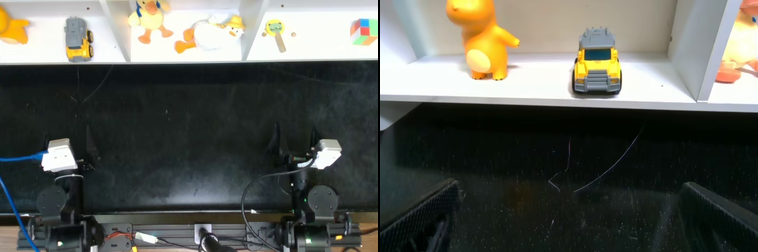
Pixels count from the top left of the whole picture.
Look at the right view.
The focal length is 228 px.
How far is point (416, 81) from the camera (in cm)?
38.8
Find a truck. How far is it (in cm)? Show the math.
Position in the image: (597, 62)
Edges: (575, 59), (619, 61)
Size in pixels = √((619 − 575)² + (61 − 59)²) = 44 px
Actual size ≈ 5.3 cm
Distance = focal length × actual size / size in pixels = 228 × 5.3 / 44 = 27.5 cm
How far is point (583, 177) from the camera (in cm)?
30.3
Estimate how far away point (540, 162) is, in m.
0.332
